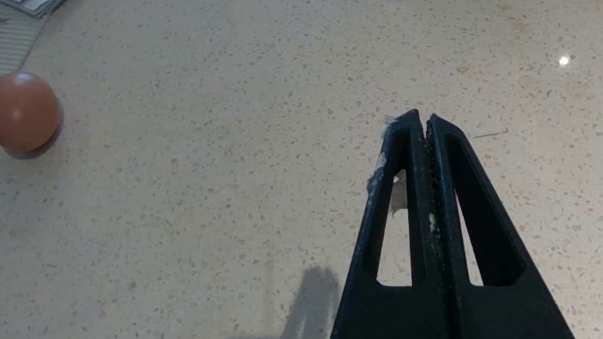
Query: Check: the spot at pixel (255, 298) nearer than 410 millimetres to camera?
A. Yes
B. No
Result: A.
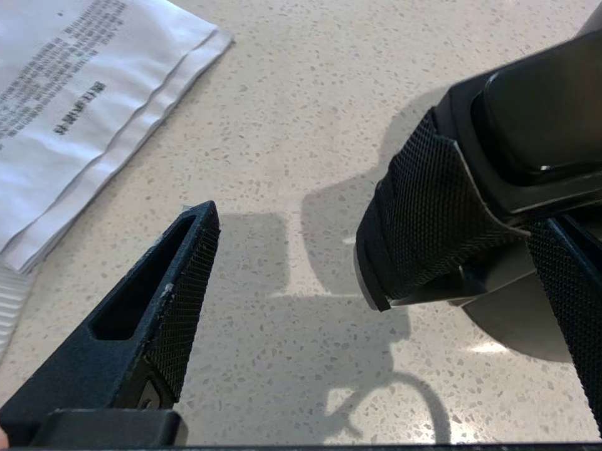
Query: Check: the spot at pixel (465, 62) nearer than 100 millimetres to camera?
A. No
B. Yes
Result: A.
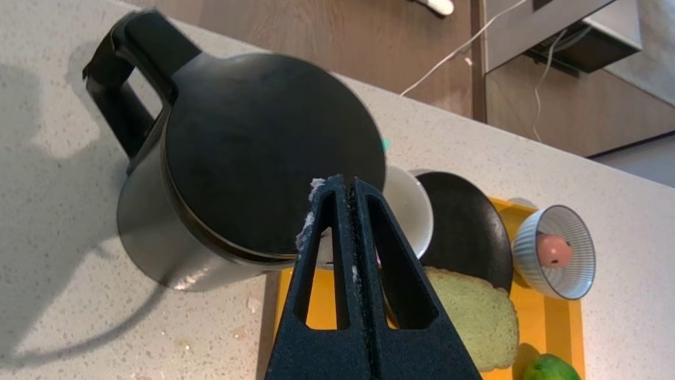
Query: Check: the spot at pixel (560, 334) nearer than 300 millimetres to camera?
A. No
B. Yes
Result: A.
